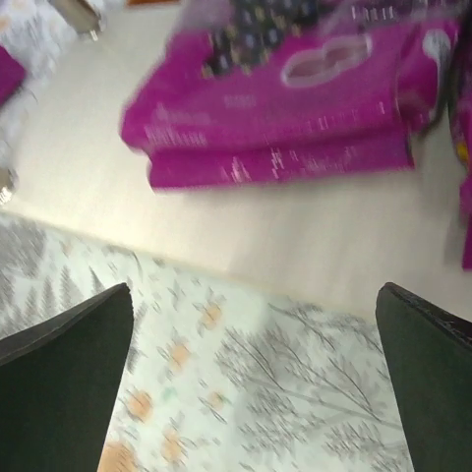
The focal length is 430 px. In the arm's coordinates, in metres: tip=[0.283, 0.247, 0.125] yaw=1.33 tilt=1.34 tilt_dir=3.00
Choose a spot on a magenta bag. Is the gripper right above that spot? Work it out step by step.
Magenta bag: pixel (287, 93)
Where the gripper would land: (335, 352)
Error right in the picture ~ 0.016 m (measured in the arm's xy plane; from this camera angle, the point appears left of the landing spot)
Error up in the picture ~ 0.087 m
Picture right, in the arm's axes = (cos(yaw), sin(yaw)) = (cos(1.33), sin(1.33)) = (0.238, 0.971)
Picture up, in the arm's axes = (-sin(yaw), cos(yaw)) = (-0.971, 0.238)
Move = error right * picture right + error up * picture up = 0.016 * (0.238, 0.971) + 0.087 * (-0.971, 0.238) = (-0.081, 0.036) m
Goal = tip + move = (0.283, 0.247) + (-0.081, 0.036) = (0.202, 0.283) m
Length of the move = sqrt((-0.081)**2 + 0.036**2) = 0.089 m
Lined up (within 0.02 m)? 0.089 >= 0.02, so no
